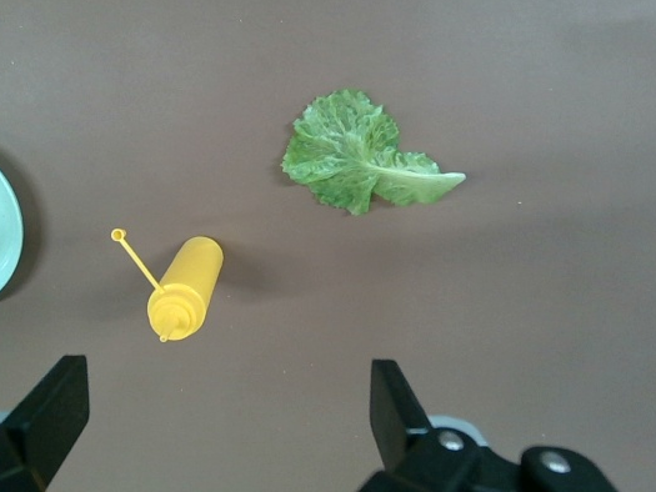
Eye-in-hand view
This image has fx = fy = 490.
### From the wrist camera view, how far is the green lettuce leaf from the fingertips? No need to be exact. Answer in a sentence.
The fingertips are 0.35 m from the green lettuce leaf.

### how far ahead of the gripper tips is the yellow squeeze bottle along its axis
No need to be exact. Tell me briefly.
Looks like 0.21 m.

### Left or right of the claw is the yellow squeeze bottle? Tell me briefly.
From what I can see, left.

